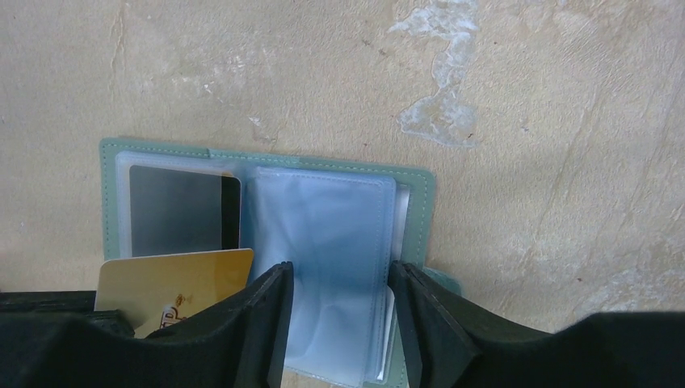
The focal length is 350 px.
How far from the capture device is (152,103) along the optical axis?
0.167m

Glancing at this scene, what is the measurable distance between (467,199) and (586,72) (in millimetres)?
65

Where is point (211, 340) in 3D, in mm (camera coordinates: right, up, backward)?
(-27, -28, -69)

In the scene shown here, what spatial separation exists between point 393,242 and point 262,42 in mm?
105

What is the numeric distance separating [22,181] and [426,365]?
228 mm

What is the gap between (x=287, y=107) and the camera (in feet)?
0.509

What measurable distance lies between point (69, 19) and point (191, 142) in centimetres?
8.6

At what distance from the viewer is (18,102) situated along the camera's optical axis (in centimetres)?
18.2

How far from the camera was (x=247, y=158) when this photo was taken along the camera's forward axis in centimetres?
16.2

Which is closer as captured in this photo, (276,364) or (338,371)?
(276,364)

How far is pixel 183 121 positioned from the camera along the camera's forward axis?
0.165m

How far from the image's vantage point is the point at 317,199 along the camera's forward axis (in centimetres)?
15.4

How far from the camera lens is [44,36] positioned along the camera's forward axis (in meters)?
0.173

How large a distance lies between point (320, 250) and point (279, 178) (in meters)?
0.037

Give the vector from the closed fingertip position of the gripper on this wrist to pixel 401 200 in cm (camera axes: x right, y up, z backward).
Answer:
(2.5, 3.5, -0.4)

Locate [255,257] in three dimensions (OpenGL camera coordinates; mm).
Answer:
(-43, -27, -162)

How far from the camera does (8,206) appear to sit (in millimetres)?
194

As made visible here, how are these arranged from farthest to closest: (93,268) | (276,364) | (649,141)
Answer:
(93,268), (649,141), (276,364)

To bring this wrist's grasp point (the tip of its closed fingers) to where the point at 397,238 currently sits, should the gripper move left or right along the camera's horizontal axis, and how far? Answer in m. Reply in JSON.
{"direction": "right", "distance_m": 0.024}

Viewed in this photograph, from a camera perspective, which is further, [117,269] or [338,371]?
[338,371]

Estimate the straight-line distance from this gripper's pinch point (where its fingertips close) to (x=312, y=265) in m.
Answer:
0.020

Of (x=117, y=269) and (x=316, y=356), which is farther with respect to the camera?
(x=316, y=356)

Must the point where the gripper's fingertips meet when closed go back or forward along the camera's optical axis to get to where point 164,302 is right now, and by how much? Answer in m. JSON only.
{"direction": "back", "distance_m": 0.018}

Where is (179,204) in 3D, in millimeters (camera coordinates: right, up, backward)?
(-76, -3, -156)

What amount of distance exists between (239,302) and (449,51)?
12.0 cm

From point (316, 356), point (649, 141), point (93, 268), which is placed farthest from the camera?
point (93, 268)

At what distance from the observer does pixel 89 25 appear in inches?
6.58
